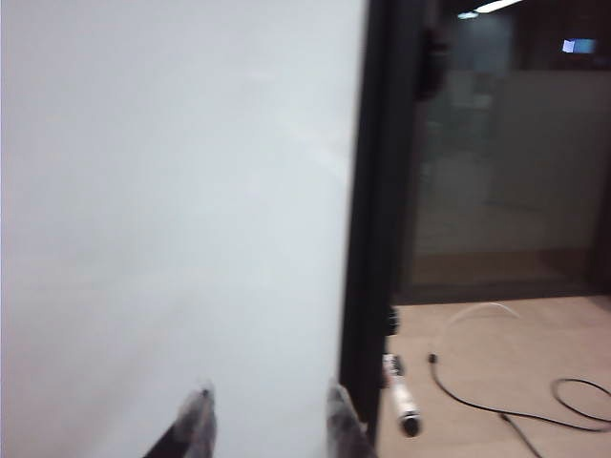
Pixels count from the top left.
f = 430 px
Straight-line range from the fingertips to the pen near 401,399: 279 millimetres.
